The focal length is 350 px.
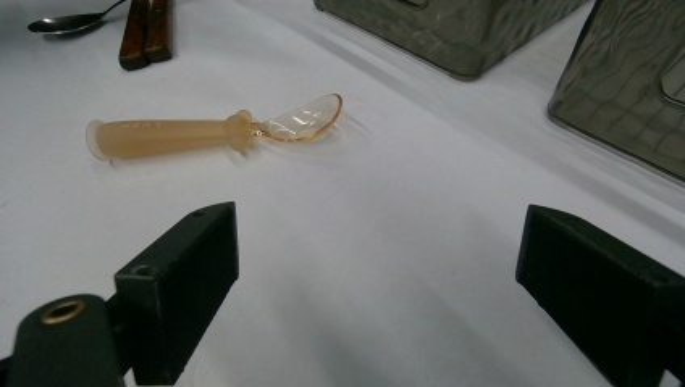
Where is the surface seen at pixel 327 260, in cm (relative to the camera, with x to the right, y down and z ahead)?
(-0.6, 2.7, 14.1)

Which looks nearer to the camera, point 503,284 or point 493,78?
point 503,284

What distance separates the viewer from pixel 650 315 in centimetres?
6.0

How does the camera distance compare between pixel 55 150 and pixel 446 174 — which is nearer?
pixel 446 174

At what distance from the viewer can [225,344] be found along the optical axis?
0.125m

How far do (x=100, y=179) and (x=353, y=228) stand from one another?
13.5cm

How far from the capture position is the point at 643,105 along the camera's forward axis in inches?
5.65

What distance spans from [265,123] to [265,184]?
40mm

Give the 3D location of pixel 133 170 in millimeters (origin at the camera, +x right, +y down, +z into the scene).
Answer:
(-108, -13, 182)

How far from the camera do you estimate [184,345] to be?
0.065 meters

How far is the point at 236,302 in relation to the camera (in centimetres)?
13.4

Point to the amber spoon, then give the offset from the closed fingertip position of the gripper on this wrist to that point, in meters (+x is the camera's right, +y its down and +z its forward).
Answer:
(201,134), offset (-0.081, -0.039, 0.067)

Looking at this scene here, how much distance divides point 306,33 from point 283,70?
0.045 m

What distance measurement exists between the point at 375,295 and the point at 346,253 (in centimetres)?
2.1

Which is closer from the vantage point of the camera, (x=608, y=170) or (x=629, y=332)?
(x=629, y=332)

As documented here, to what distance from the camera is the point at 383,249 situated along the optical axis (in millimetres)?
142

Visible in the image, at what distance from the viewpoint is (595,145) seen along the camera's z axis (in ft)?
0.536

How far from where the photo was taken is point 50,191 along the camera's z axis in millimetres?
178
